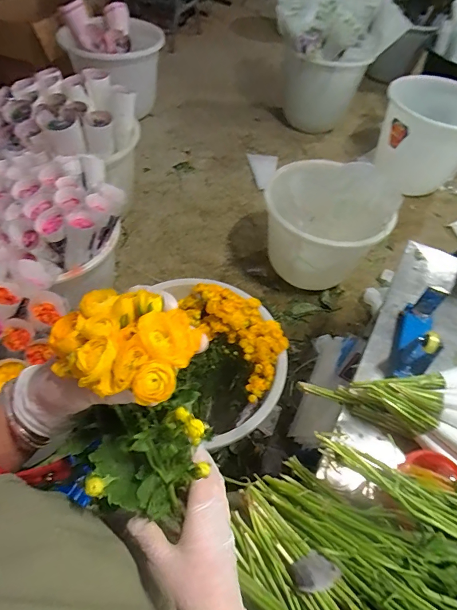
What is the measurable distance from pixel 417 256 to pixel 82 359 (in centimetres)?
98.8

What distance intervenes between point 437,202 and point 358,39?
1.12 m

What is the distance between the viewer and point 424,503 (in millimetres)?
544

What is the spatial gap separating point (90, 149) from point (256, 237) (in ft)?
3.03

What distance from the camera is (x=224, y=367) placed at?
1.38 meters

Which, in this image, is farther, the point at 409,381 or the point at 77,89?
the point at 77,89

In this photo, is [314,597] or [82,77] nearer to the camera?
[314,597]

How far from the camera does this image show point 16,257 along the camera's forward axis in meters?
1.20

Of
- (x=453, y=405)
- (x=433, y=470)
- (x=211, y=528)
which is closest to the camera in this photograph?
(x=211, y=528)

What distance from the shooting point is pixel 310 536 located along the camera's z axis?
55.0 centimetres

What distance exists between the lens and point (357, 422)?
731 millimetres

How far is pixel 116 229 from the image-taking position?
4.562 ft

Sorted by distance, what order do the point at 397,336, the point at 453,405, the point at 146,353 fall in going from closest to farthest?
the point at 146,353 → the point at 453,405 → the point at 397,336

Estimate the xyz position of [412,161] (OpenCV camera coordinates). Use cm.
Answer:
(108.8, -84.4, 220.7)

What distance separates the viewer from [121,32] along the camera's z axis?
2.31 meters

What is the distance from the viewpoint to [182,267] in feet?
6.72

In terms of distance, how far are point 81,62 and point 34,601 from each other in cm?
280.2

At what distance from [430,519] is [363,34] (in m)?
2.72

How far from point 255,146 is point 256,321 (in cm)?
188.5

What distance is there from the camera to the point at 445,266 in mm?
1014

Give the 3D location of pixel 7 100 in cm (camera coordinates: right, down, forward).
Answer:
(-97.0, -89.7, 163.7)

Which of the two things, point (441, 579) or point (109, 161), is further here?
point (109, 161)

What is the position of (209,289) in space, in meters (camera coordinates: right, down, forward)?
(-0.066, -0.054, 1.283)
